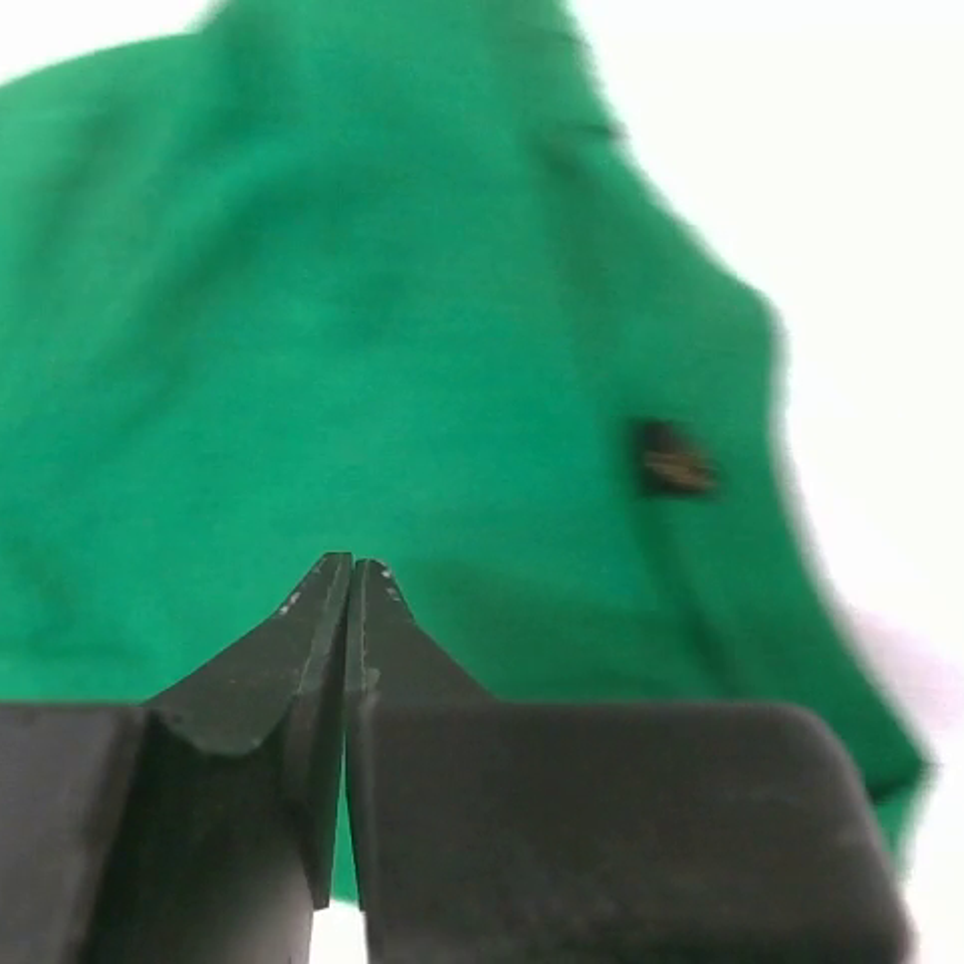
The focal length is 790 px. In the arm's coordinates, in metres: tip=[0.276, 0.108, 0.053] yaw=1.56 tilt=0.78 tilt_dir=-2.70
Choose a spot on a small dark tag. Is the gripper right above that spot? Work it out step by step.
Small dark tag: at (667, 458)
Where the gripper would land: (421, 535)
Error right in the picture ≈ 0.053 m
Error up in the picture ≈ 0.022 m
Picture right, in the arm's axes = (cos(yaw), sin(yaw)) = (cos(1.56), sin(1.56)) = (0.011, 1.000)
Picture up, in the arm's axes = (-sin(yaw), cos(yaw)) = (-1.000, 0.011)
Move = error right * picture right + error up * picture up = 0.053 * (0.011, 1.000) + 0.022 * (-1.000, 0.011) = (-0.021, 0.053) m
Target = tip + move = (0.276, 0.108) + (-0.021, 0.053) = (0.255, 0.161) m
Length of the move = sqrt((-0.021)^2 + 0.053^2) = 0.057 m
Lined up (within 0.02 m)? 0.057 >= 0.02, so no
